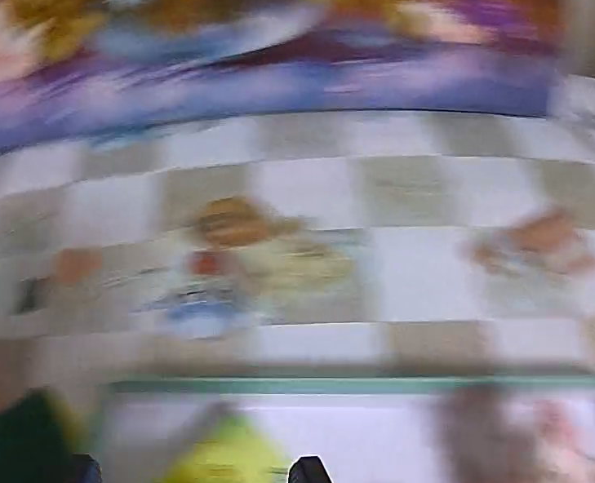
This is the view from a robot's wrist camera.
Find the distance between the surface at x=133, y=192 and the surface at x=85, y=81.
about 10.4 cm
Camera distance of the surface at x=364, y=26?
about 34.1 cm
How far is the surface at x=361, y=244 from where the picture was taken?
about 30.7 cm
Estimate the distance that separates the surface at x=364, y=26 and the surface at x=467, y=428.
about 27.1 cm
